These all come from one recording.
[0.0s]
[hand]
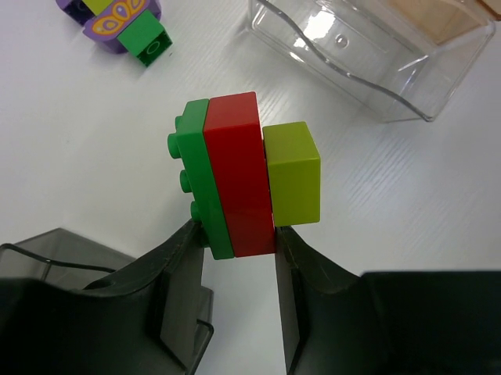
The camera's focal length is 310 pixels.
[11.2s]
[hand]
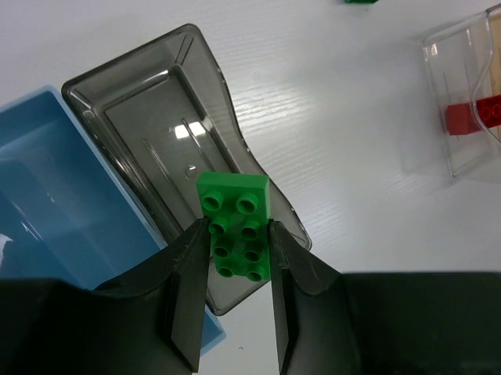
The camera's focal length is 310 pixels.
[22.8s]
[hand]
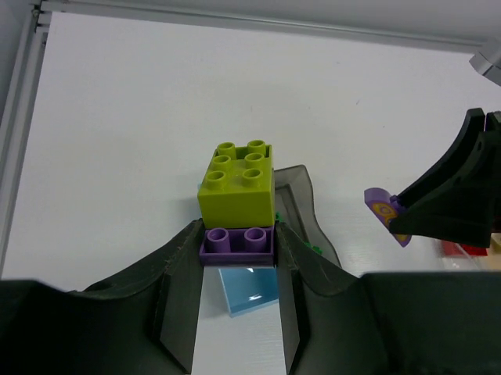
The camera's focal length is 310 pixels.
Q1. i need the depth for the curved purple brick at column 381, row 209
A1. 304 millimetres

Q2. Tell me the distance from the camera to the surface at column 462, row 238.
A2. 272 millimetres

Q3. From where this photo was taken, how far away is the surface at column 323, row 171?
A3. 514 millimetres

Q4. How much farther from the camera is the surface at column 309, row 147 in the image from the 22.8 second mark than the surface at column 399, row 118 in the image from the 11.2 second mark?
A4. 220 millimetres

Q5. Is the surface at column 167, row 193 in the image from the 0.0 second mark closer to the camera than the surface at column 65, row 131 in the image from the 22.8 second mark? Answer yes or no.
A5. yes

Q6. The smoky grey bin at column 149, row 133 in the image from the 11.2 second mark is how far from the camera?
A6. 226 millimetres

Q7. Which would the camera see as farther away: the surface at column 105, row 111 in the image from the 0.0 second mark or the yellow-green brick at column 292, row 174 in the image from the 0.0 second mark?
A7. the surface at column 105, row 111 in the image from the 0.0 second mark

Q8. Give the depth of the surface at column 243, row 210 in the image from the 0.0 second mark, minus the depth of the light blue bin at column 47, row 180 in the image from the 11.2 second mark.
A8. -84 millimetres

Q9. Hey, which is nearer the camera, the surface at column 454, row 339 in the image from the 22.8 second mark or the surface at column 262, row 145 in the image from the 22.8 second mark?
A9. the surface at column 454, row 339 in the image from the 22.8 second mark

